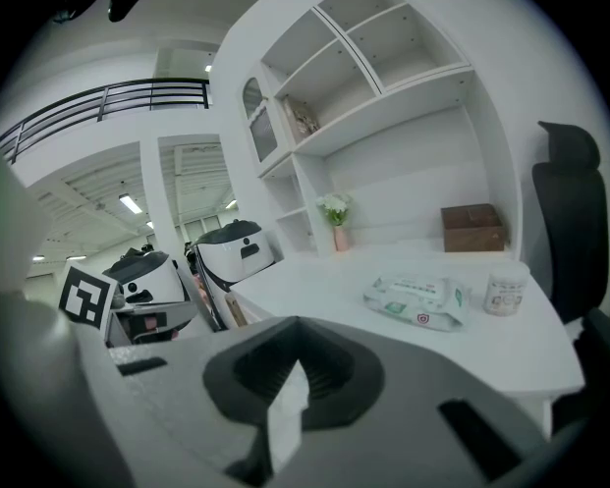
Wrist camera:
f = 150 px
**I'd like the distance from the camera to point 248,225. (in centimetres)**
Roughly 109.6 cm.

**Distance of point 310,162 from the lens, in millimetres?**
The camera is 652 mm from point 310,162.

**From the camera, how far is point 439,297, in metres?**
I'd estimate 0.188 m.

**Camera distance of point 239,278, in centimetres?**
That's 97.0 cm.

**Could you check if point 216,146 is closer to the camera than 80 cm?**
Nope

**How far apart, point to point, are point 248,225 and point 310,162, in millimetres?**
I get 689 mm.

